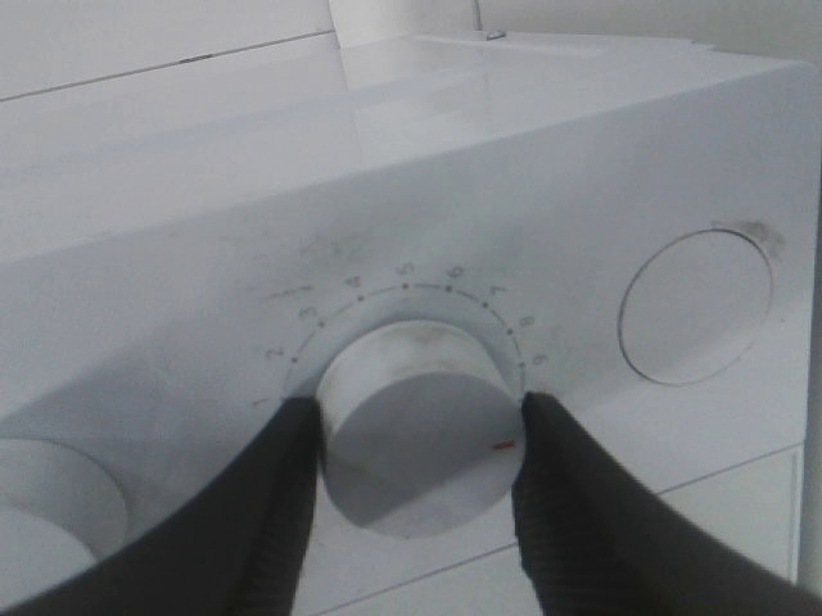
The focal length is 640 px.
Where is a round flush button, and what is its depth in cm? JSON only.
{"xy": [695, 308], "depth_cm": 13.3}
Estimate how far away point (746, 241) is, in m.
0.130
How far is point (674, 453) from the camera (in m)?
0.148
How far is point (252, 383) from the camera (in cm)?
11.5
